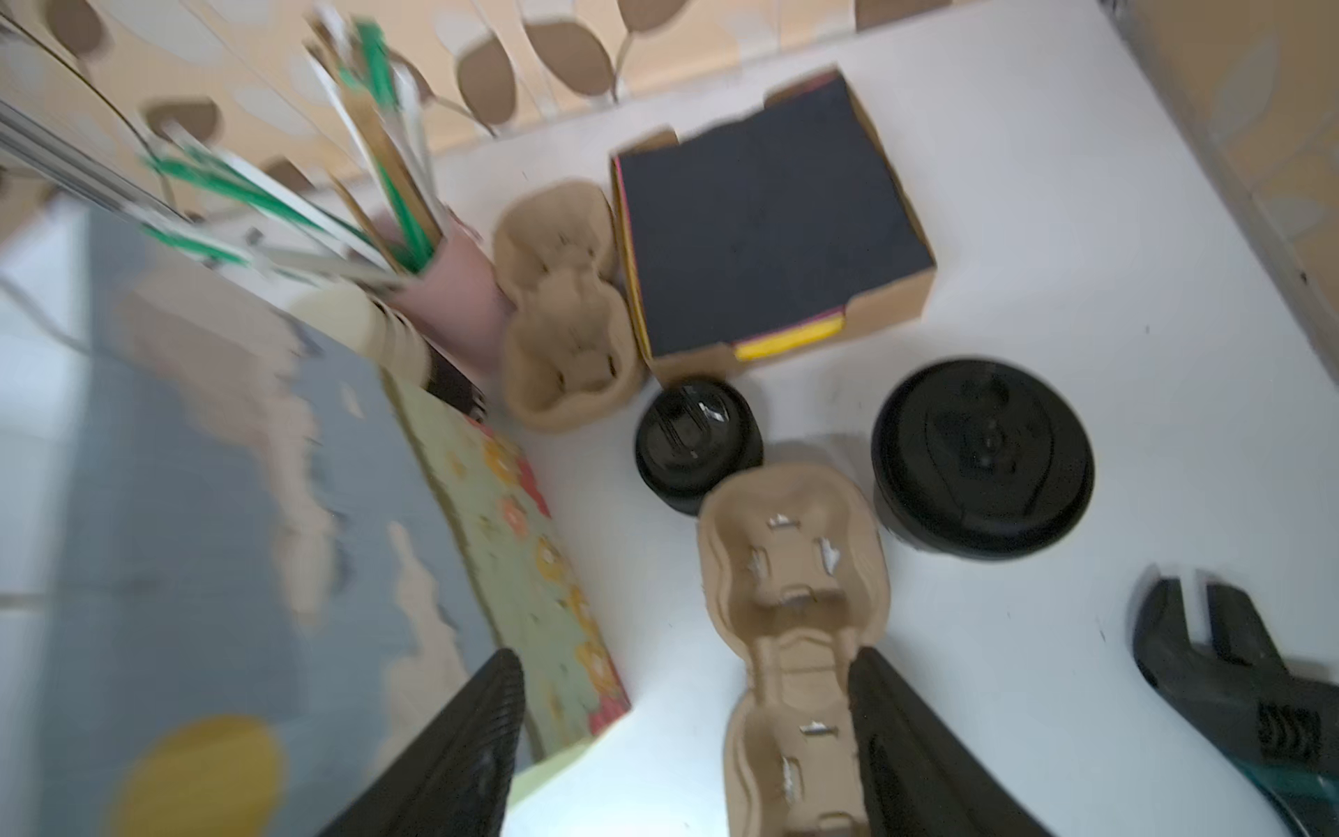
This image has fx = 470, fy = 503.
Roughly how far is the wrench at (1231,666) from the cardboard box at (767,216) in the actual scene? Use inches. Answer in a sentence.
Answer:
They're about 14 inches apart.
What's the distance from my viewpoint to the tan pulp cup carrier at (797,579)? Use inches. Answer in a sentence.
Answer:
The depth is 12 inches.
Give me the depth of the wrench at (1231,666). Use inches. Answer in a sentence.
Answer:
It's about 9 inches away.
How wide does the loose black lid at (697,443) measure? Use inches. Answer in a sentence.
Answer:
It measures about 3 inches.
